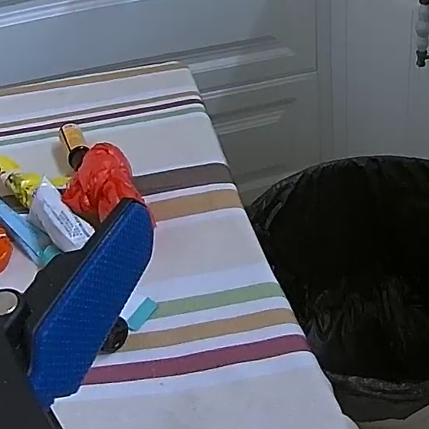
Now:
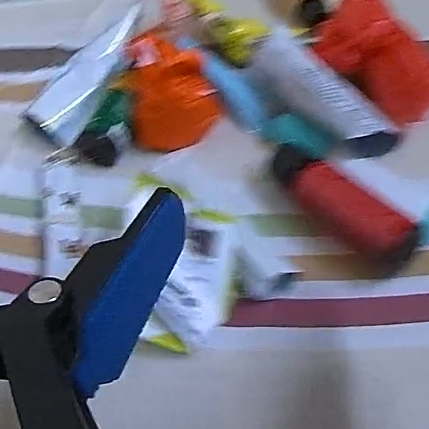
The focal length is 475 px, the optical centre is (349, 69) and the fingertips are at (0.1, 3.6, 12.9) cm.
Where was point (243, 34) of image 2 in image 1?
[27, 186]
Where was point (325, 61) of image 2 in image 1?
[69, 206]
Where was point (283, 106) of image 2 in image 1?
[48, 240]
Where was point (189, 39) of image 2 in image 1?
out of view
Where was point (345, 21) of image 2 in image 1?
[84, 172]
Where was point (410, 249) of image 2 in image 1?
[121, 334]
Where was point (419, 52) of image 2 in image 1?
[128, 191]
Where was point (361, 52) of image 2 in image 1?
[91, 196]
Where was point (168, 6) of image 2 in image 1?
out of view
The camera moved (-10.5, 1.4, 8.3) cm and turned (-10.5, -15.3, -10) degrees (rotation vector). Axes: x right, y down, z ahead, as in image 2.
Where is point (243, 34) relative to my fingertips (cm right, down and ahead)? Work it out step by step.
In image 1: (27, 186)
Lens distortion: too large to triangulate
Estimated depth: about 28.2 cm
Right of the camera = (x - centre x) * depth / focal length = (243 - 349) * 28.2 / 475 = -6.3 cm
Down from the camera = (y - centre y) * depth / focal length = (34 - 69) * 28.2 / 475 = -2.1 cm
Offset = (right, down, depth) - fingertips = (-6.3, -2.1, 28.2) - (0.1, 3.6, 12.9) = (-6.4, -5.7, 15.3) cm
Would closing now pinch that exact spot? no
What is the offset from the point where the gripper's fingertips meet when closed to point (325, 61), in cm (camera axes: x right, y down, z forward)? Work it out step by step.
In image 1: (69, 206)
Lens distortion: too large to triangulate
Estimated depth: about 24.0 cm
Right of the camera = (x - centre x) * depth / focal length = (325 - 349) * 24.0 / 475 = -1.2 cm
Down from the camera = (y - centre y) * depth / focal length = (61 - 69) * 24.0 / 475 = -0.4 cm
Offset = (right, down, depth) - fingertips = (-1.2, -0.4, 24.0) - (0.1, 3.6, 12.9) = (-1.3, -4.0, 11.1) cm
Would closing now pinch that exact spot? no
